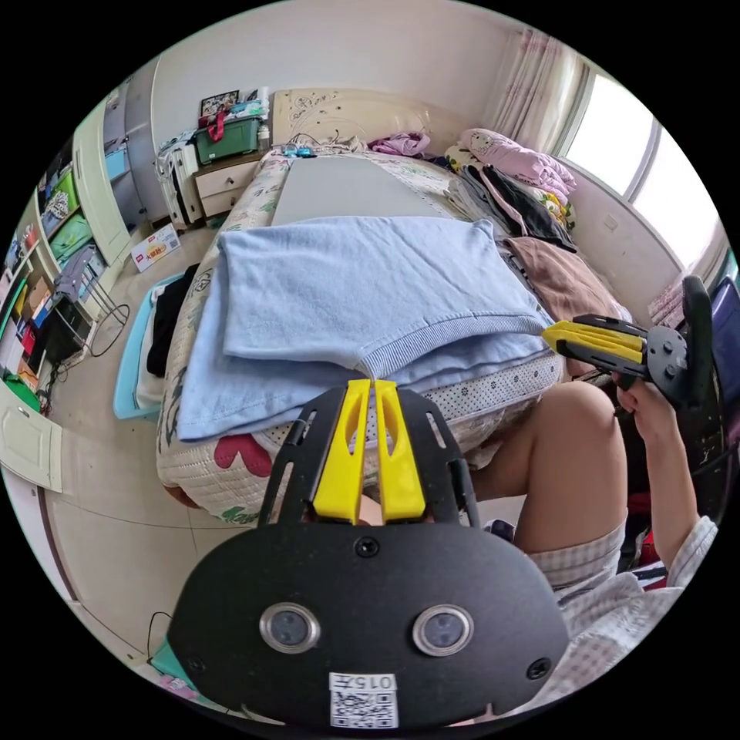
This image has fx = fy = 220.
Now determine: pixel [243, 455] or pixel [405, 511], which is farther from the camera?
Answer:
pixel [243, 455]
Calculate the distance from the floral quilted cover near [231, 462] to the grey flat sheet near [347, 193]. Use millimetres. Just the number.
Answer:
786
Please estimate how far pixel [405, 511] lies from pixel [413, 375]. Use millimetres. Just the number.
Answer:
190
What depth does the camera see the floral quilted cover near [231, 462] at? Use millimetres. Just the number.
Answer:
196
distance camera the grey flat sheet near [347, 193]
Use millimetres. Just the number.
Answer:
555
Camera-to-pixel [413, 375] range? Use millimetres. Just the number.
Answer:
241
